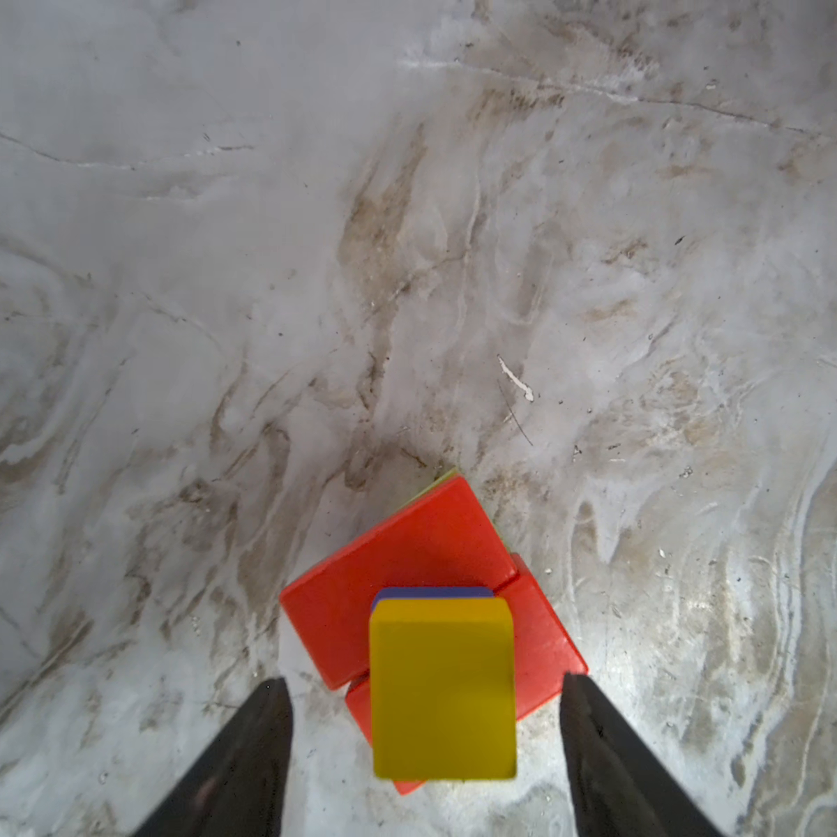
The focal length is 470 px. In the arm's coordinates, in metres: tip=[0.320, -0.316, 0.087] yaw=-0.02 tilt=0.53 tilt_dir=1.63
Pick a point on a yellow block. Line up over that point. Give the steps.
Yellow block: pixel (439, 643)
Spot straight below the gripper: (426, 709)
Gap right in the image ≈ 0.003 m
Gap up in the image ≈ 0.012 m
Image right, in the arm's axes = (cos(yaw), sin(yaw)) = (cos(-0.02), sin(-0.02)) = (1.000, -0.020)
Image up, in the arm's axes = (-sin(yaw), cos(yaw)) = (0.020, 1.000)
Move = gap right * image right + gap up * image up = 0.003 * (1.000, -0.020) + 0.012 * (0.020, 1.000) = (0.003, 0.012) m
Target = tip + move = (0.320, -0.316) + (0.003, 0.012) = (0.323, -0.304) m
Length of the move = sqrt(0.003^2 + 0.012^2) = 0.012 m
Already lined up (within 0.02 m)? 0.012 < 0.02, so yes
